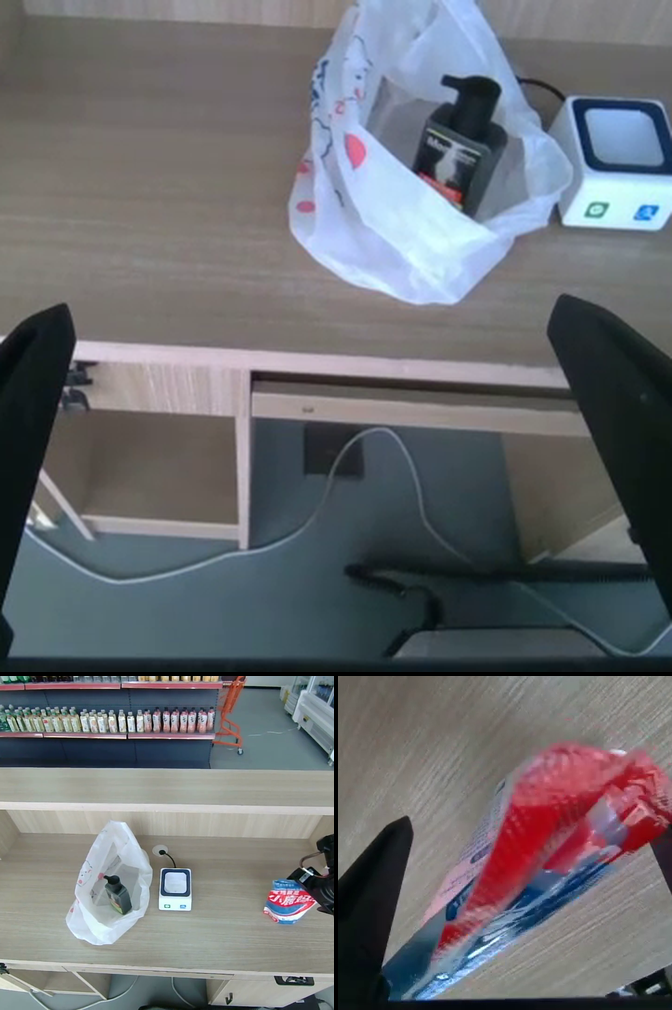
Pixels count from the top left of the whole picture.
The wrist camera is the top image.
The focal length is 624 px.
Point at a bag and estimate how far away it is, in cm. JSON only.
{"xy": [403, 206], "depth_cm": 44.9}
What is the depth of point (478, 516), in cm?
110.4
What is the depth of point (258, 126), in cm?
63.0
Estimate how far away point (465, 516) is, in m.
1.104
